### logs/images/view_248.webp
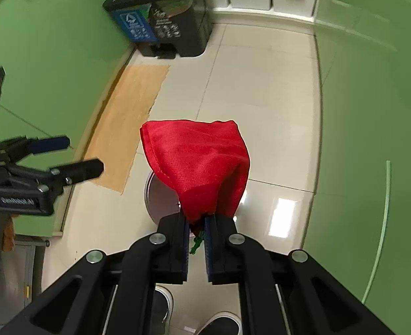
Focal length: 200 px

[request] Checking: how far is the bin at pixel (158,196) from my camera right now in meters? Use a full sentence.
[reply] Measured from the camera, the bin at pixel (158,196) is 0.535 m away.
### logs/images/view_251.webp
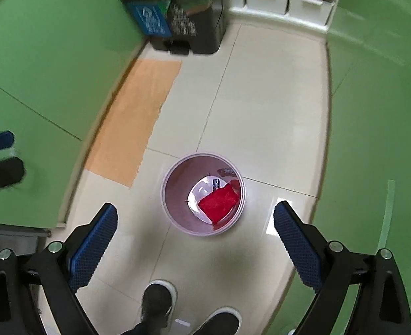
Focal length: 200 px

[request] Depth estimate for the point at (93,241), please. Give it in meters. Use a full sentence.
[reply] The photo places the point at (93,241) at a depth of 0.078 m.
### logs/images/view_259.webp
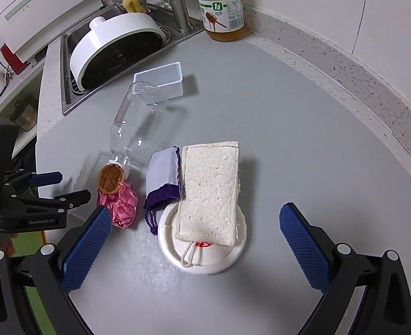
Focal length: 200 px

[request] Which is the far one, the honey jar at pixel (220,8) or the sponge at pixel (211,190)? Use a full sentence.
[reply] When the honey jar at pixel (220,8) and the sponge at pixel (211,190) are compared by camera distance, the farther is the honey jar.
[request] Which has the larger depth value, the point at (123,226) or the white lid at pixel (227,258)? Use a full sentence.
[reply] Between the point at (123,226) and the white lid at pixel (227,258), the greater distance from the camera belongs to the point at (123,226).
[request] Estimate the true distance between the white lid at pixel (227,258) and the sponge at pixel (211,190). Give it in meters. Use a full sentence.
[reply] The actual distance between the white lid at pixel (227,258) and the sponge at pixel (211,190) is close to 0.071 m.
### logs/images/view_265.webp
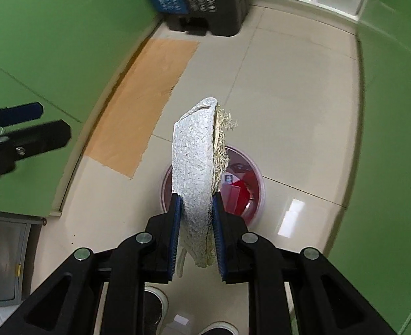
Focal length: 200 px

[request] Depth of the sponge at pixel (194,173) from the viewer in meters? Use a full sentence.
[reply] From the viewpoint of this photo, the sponge at pixel (194,173) is 0.121 m away.
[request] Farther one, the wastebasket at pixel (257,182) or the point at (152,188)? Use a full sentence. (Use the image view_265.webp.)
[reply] As for the wastebasket at pixel (257,182) and the point at (152,188), the farther away is the point at (152,188).
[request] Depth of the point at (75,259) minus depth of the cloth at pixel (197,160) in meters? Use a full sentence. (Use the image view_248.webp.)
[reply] The distance from the camera to the point at (75,259) minus the distance to the cloth at pixel (197,160) comes out to 0.587 m.
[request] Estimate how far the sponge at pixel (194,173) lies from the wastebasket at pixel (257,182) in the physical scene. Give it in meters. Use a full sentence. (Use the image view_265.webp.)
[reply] The distance from the wastebasket at pixel (257,182) to the sponge at pixel (194,173) is 0.278 m.
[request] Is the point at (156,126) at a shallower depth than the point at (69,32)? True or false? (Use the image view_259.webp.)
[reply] True.
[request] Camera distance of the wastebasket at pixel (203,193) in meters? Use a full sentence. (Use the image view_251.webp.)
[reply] The distance from the camera to the wastebasket at pixel (203,193) is 0.659 m.
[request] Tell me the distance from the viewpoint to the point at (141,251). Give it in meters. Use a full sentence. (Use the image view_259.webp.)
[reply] The range from the camera to the point at (141,251) is 0.218 m.
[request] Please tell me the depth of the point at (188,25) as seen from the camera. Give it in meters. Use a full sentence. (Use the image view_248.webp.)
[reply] The point at (188,25) lies at roughly 0.661 m from the camera.
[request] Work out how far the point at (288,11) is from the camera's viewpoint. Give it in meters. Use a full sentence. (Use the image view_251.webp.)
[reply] The photo places the point at (288,11) at a depth of 0.695 m.
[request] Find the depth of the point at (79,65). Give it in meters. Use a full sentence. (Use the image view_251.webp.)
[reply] Looking through the camera, the point at (79,65) is about 0.582 m away.
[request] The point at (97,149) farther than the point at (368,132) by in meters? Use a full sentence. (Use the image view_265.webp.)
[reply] The range offset of the point at (97,149) beyond the point at (368,132) is 0.291 m.
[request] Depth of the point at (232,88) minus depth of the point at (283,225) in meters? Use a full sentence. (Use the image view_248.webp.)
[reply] Taking the point at (283,225) as the reference, the point at (232,88) is farther away by 0.158 m.
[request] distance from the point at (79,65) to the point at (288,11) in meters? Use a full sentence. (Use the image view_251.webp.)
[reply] The distance separating the point at (79,65) and the point at (288,11) is roughly 0.952 m.
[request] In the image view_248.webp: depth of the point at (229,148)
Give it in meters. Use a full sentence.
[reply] The estimated depth of the point at (229,148) from the camera is 0.123 m.
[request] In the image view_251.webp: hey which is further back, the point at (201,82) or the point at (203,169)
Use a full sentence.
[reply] Of the point at (201,82) and the point at (203,169), the one sitting further away is the point at (201,82).
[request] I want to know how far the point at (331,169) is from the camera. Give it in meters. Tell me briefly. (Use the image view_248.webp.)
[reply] The point at (331,169) sits 0.463 m from the camera.
